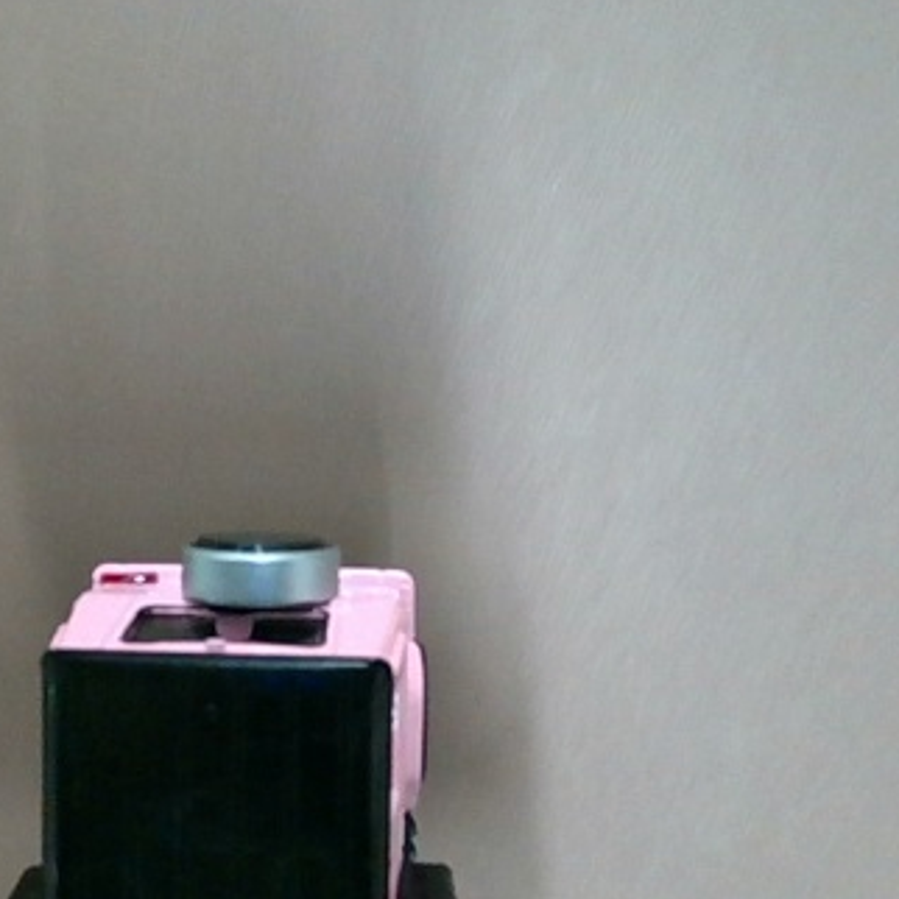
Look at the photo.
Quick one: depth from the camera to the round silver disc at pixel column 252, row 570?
around 13.3 centimeters
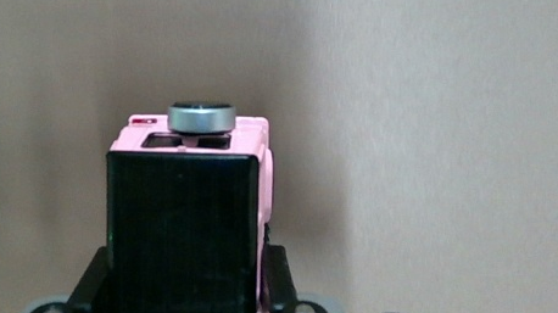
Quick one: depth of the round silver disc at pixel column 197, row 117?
around 13.1 centimeters
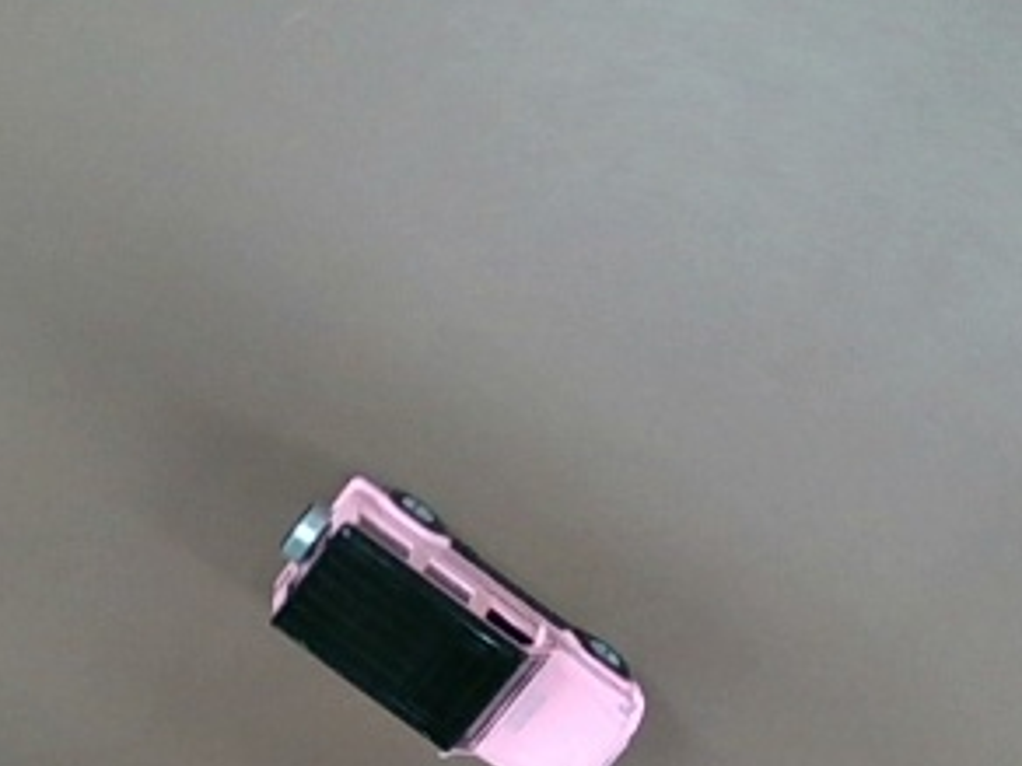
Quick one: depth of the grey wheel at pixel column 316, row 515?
around 43.9 centimeters
